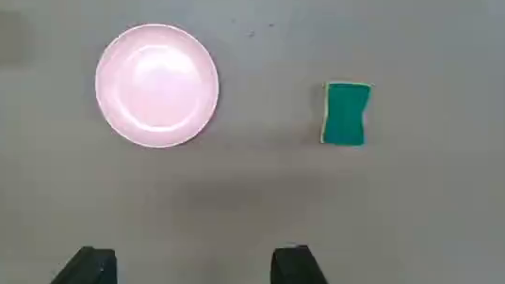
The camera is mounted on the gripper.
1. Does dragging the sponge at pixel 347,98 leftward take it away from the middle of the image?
No
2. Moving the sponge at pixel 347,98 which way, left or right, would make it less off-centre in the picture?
Left
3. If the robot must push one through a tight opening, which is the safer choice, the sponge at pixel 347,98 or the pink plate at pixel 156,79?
The sponge
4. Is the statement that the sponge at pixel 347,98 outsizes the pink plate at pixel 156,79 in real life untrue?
Yes
